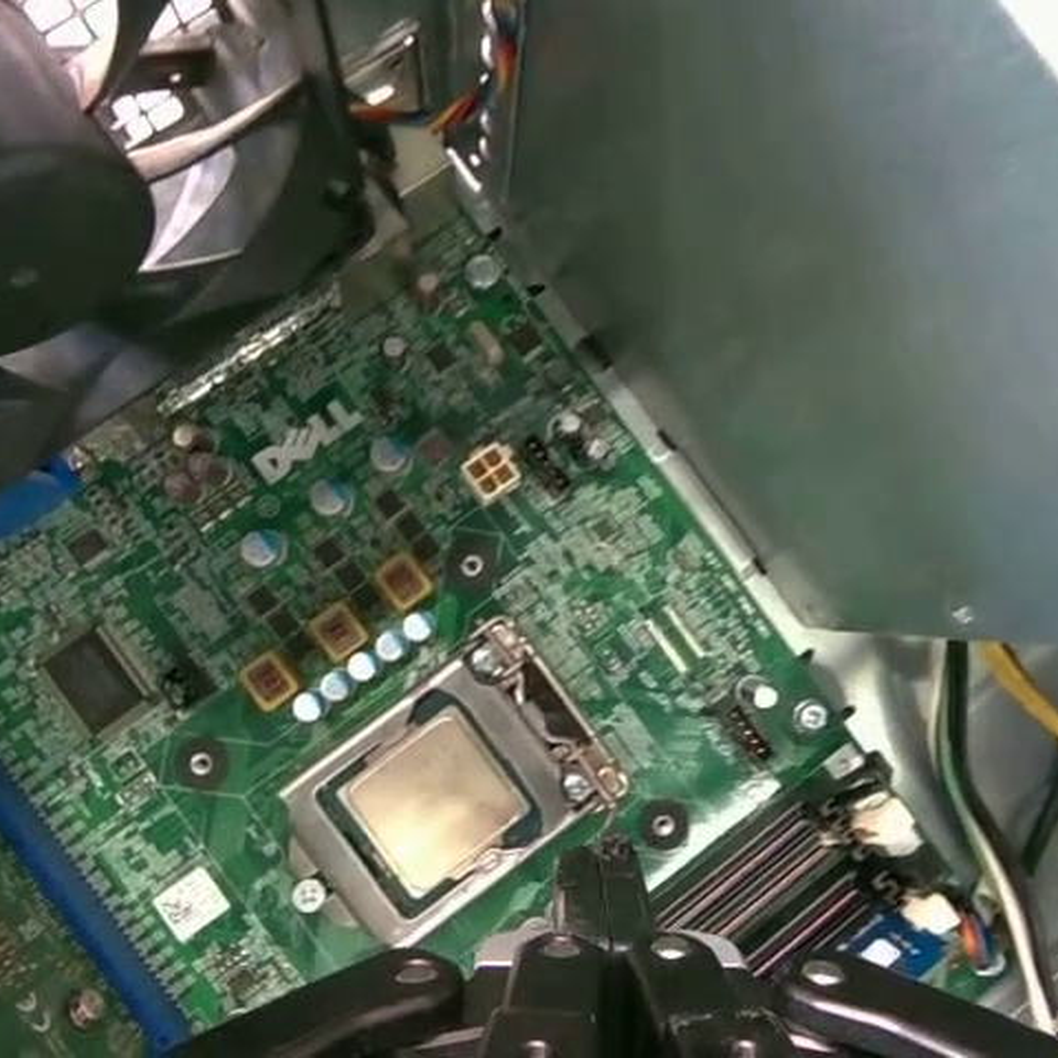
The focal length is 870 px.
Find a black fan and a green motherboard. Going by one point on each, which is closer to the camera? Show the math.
Black fan: at (12, 307), depth ≈ 11.0 cm
Green motherboard: at (371, 600), depth ≈ 20.4 cm
Depths: 11.0 < 20.4
Closer: black fan
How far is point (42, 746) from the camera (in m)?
0.195
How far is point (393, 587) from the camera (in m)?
0.199
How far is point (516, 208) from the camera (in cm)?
20.7
